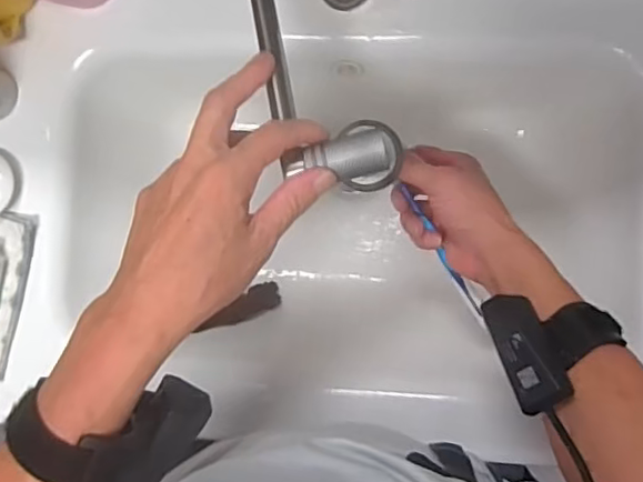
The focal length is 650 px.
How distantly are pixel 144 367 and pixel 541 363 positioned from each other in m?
0.228

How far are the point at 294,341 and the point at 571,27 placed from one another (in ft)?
1.284

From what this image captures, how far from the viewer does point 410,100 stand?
60.8 cm

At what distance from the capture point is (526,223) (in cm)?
61.0

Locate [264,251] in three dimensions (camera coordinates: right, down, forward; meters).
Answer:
(-0.032, 0.004, 0.373)

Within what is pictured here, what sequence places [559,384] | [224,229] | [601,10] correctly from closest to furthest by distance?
[224,229] → [559,384] → [601,10]

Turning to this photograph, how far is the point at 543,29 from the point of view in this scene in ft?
1.818

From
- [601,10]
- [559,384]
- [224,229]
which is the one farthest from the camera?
[601,10]

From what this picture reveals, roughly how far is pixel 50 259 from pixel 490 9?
1.542 ft

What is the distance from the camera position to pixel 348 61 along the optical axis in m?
0.586

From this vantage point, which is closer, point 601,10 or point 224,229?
point 224,229

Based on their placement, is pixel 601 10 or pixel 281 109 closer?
pixel 281 109

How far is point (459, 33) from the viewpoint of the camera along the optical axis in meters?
0.575

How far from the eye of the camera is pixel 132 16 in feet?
1.969

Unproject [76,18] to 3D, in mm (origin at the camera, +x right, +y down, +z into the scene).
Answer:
(-230, -212, 597)

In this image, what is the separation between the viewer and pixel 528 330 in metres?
0.412

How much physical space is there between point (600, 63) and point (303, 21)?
0.266 metres

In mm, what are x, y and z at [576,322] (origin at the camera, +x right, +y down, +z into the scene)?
(164, 50, 417)

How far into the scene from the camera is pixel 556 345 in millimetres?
412

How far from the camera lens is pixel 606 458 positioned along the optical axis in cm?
37.9

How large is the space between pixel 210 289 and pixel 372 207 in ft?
1.184

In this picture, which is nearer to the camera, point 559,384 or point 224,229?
point 224,229

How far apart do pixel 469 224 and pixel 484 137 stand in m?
0.160
